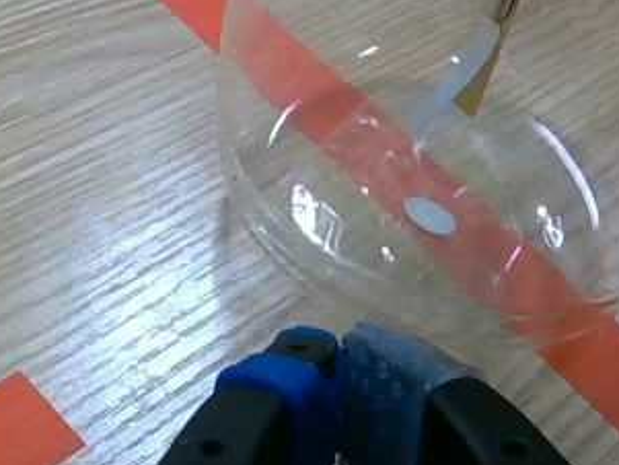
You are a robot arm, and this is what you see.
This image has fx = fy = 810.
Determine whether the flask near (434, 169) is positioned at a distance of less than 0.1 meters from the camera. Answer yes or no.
no

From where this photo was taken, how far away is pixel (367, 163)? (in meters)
roughly 0.179 meters

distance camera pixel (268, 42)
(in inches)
roughly 8.0 inches

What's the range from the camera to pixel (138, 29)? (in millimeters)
roughly 200 millimeters

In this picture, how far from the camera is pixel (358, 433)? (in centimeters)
roughly 11.2 centimeters

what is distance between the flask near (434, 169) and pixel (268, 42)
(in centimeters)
roughly 5.4 centimeters

